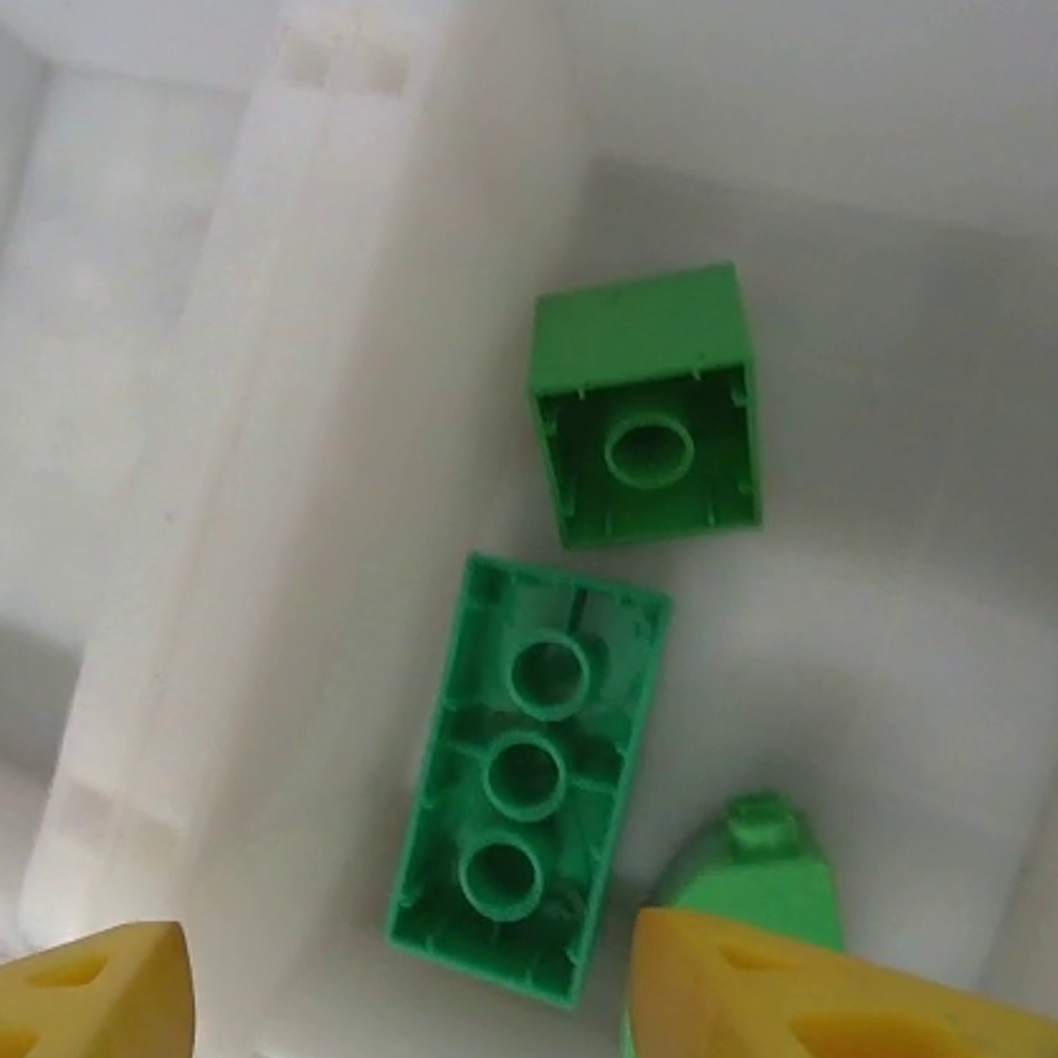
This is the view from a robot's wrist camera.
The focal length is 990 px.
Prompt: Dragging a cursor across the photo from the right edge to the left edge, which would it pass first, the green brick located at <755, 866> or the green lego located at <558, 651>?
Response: The green brick.

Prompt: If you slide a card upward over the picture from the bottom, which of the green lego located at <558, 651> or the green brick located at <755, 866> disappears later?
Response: The green lego.

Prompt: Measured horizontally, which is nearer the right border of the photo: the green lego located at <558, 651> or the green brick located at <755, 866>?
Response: The green brick.

